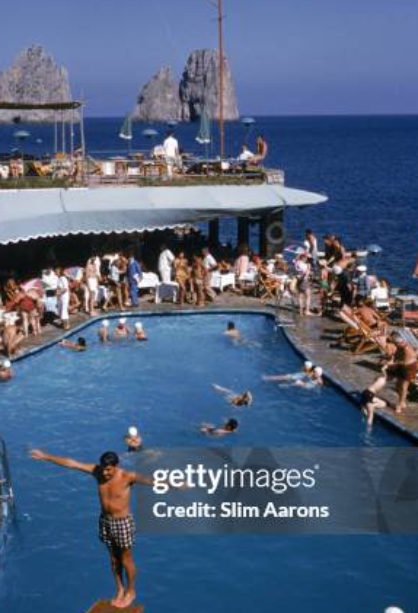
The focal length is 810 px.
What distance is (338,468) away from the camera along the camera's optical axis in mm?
12869

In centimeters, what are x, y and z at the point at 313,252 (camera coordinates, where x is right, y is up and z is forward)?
(312, 160, 2415)

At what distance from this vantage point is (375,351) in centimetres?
1777

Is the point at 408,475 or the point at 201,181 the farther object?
the point at 201,181

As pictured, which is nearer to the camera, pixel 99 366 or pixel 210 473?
pixel 210 473

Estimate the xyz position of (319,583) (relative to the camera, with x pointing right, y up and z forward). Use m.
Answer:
(1.38, -3.46, 9.97)

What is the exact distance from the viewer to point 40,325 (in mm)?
19563

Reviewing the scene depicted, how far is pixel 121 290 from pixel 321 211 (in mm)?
46953

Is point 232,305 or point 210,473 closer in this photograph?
point 210,473

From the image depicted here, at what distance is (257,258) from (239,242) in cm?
503

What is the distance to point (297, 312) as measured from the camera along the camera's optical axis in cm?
2107

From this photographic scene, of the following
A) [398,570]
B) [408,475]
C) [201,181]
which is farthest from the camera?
[201,181]

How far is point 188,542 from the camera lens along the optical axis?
10.9 metres

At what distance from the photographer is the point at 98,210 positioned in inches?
875

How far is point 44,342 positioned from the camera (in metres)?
18.4

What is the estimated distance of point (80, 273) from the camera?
2203cm

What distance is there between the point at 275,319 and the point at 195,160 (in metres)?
7.78

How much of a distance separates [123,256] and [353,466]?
11403mm

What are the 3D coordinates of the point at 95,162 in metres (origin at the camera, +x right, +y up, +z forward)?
(-3.65, 4.62, 26.08)

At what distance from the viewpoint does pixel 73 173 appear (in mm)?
24280

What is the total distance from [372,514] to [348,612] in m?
2.25

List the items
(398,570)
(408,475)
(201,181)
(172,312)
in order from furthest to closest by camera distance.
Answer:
(201,181)
(172,312)
(408,475)
(398,570)

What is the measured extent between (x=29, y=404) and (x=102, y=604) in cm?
777
